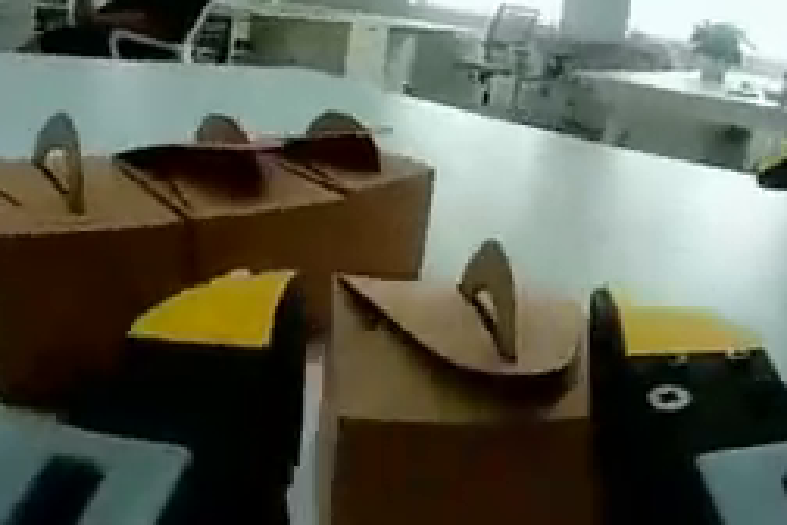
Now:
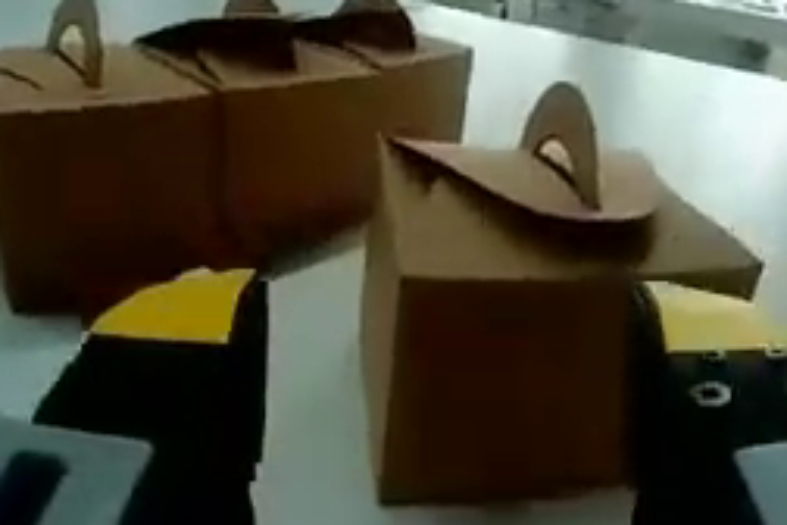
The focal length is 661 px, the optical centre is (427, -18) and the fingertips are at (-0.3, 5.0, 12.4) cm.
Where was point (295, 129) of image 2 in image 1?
[261, 254]
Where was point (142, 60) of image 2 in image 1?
[120, 179]
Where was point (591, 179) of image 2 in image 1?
[510, 334]
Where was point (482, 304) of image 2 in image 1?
[409, 442]
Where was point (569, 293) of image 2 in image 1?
[487, 434]
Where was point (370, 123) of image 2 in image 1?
[331, 249]
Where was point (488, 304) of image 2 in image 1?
[415, 442]
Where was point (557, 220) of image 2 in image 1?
[475, 373]
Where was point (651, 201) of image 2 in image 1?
[564, 353]
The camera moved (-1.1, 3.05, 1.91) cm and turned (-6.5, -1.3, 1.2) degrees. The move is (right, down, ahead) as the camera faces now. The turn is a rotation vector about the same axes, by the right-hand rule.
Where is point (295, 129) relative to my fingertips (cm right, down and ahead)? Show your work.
Same point in image 1: (261, 254)
Lens distortion: too large to triangulate
Estimated depth ~ 29.0 cm
Right of the camera ~ -6.0 cm
Down from the camera ~ 6.7 cm
Offset = (right, down, depth) - fingertips = (-6.0, 6.7, 29.0) - (-0.3, 5.0, 12.4) = (-5.7, 1.7, 16.6) cm
Between the fingers? no
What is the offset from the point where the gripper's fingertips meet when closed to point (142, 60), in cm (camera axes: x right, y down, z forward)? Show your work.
Same point in image 1: (120, 179)
Lens distortion: too large to triangulate
Estimated depth ~ 27.8 cm
Right of the camera ~ -12.9 cm
Down from the camera ~ 3.5 cm
Offset = (right, down, depth) - fingertips = (-12.9, 3.5, 27.8) - (-0.3, 5.0, 12.4) = (-12.6, -1.5, 15.4) cm
Between the fingers? no
